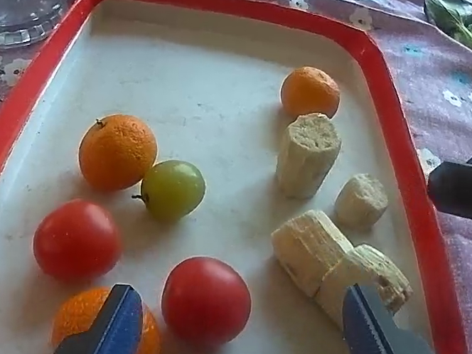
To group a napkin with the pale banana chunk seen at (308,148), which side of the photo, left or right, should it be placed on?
right
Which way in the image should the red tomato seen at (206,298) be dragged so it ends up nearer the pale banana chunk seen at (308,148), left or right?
right
